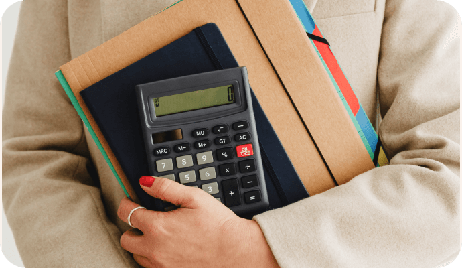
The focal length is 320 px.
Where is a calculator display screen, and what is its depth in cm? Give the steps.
Location: (194, 100)
Opposite edges: (154, 108), (234, 93)
Size in pixels = sqrt((234 - 154)^2 + (108 - 93)^2) = 81 px
Real size ≈ 7.6 cm
Depth = focal length * real size / size in pixels = 320 * 7.6 / 81 = 30.0 cm
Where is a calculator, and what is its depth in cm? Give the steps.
Location: (205, 137)
Opposite edges: (164, 80), (259, 210)
Size in pixels = sqrt((259 - 164)^2 + (210 - 80)^2) = 161 px
Real size ≈ 15.3 cm
Depth = focal length * real size / size in pixels = 320 * 15.3 / 161 = 30.4 cm
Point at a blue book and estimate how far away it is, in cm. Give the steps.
Location: (171, 65)
Opposite edges: (102, 80), (307, 194)
Size in pixels = sqrt((307 - 102)^2 + (194 - 80)^2) = 235 px
Real size ≈ 22.4 cm
Depth = focal length * real size / size in pixels = 320 * 22.4 / 235 = 30.5 cm
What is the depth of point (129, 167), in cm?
31.0
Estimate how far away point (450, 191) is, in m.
0.296
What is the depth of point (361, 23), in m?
0.365
